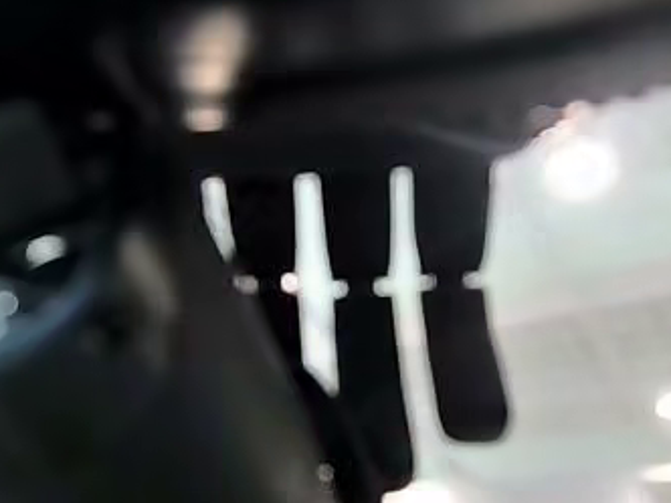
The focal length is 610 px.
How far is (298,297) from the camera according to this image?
5.09 inches

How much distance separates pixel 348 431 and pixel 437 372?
3.3 centimetres

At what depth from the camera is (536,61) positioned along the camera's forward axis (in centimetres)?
5.5

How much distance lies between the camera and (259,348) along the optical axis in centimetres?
6.9

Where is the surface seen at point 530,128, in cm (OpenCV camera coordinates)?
(2.4, -1.5, 7.3)

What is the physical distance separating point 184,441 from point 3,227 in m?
0.026

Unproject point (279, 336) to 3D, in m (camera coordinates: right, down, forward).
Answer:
(-0.011, 0.017, 0.121)

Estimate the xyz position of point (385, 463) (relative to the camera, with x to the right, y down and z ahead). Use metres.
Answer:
(0.010, 0.044, 0.128)

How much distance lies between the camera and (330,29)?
0.166ft

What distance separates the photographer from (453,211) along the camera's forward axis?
125 millimetres

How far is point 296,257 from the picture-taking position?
130mm

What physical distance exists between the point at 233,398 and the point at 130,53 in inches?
1.37

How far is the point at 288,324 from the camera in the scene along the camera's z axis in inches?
4.88

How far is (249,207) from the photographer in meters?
0.122

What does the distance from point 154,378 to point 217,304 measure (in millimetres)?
10

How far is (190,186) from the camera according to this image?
62 mm

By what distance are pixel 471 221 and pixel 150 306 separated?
8.5cm
